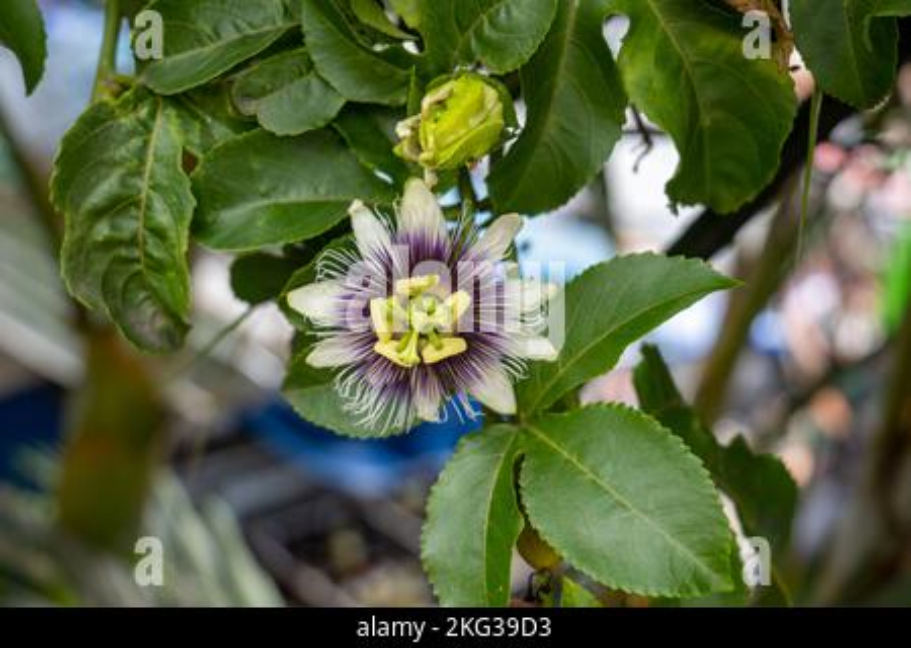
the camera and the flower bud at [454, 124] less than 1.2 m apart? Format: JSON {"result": true}
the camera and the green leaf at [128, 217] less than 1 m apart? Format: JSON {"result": true}
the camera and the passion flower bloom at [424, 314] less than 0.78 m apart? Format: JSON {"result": true}
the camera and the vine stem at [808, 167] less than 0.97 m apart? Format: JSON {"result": true}
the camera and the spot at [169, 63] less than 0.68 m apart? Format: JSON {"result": true}
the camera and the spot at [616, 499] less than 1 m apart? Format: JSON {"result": true}
